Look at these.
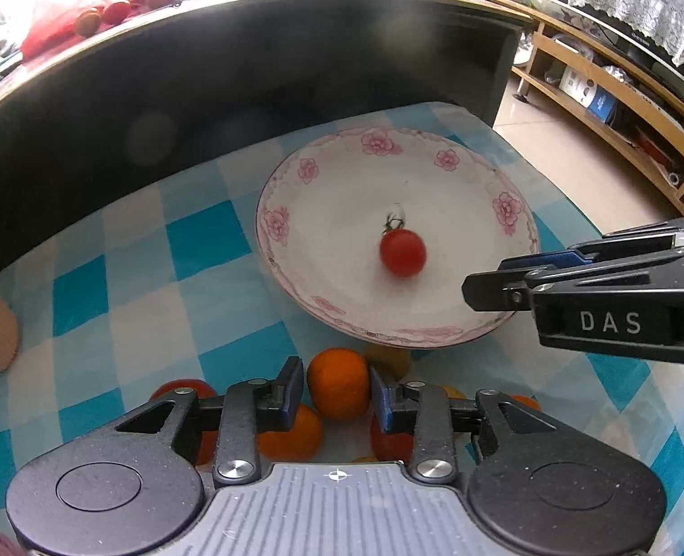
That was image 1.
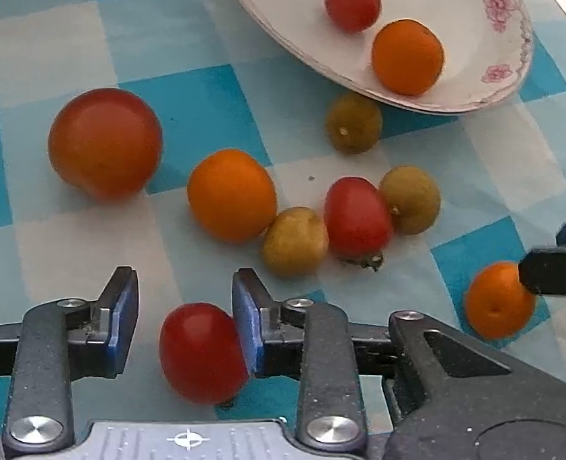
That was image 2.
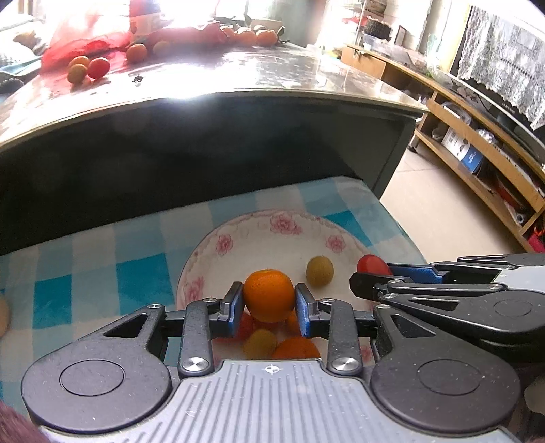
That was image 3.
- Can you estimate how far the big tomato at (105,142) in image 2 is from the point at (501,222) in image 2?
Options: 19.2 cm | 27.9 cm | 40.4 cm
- 19.2 cm
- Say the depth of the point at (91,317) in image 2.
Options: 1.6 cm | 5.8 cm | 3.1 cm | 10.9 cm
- 10.9 cm
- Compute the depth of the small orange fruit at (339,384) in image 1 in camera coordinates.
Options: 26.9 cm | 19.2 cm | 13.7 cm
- 13.7 cm
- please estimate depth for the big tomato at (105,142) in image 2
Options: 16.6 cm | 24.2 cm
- 16.6 cm
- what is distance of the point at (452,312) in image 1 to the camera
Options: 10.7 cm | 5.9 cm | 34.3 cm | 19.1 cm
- 19.1 cm
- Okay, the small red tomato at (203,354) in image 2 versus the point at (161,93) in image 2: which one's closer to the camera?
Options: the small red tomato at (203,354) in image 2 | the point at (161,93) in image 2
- the small red tomato at (203,354) in image 2
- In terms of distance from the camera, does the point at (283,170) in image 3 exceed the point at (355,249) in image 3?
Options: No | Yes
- Yes
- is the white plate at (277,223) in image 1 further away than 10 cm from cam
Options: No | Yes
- Yes
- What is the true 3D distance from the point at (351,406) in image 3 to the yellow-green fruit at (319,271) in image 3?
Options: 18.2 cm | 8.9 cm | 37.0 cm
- 18.2 cm
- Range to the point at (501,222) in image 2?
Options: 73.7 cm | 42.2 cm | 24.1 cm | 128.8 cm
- 24.1 cm
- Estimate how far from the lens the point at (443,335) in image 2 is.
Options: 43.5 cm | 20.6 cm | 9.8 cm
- 9.8 cm
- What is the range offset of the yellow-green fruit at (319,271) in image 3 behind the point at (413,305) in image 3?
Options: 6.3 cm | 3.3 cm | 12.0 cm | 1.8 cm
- 12.0 cm
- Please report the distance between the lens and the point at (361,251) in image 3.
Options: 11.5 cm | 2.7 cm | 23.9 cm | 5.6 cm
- 23.9 cm
